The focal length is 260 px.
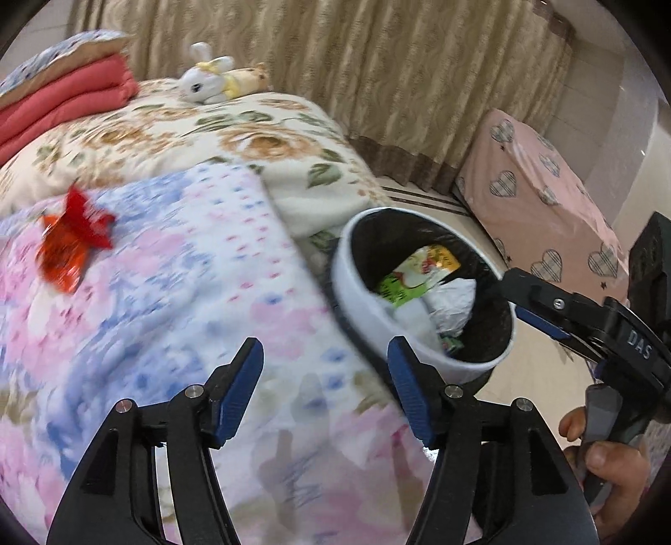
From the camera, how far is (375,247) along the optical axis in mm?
292

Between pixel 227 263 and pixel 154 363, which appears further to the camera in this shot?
pixel 227 263

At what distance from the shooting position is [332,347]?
0.187 metres

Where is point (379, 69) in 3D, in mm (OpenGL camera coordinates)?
(330, 1192, -1123)

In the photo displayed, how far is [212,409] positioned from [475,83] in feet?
6.467

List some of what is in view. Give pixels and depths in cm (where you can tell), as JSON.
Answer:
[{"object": "red foil wrapper", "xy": [71, 247]}, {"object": "pastel flowered blanket", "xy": [167, 293], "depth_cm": 18.5}, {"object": "bed", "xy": [167, 138], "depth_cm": 38.2}]

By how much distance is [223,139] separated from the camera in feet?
1.251

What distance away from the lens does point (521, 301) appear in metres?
0.107

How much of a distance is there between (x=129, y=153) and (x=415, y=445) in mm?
572

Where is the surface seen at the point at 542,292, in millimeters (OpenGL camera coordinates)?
(111, -9, -96)

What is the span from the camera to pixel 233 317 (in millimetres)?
186

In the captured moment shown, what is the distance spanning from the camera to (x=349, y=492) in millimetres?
116

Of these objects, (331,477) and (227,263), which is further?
(227,263)

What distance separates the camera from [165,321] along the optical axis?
0.550ft

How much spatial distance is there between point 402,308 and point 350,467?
0.158 meters

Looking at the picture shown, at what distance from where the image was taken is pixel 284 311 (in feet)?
0.654

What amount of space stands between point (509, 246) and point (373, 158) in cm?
104.6
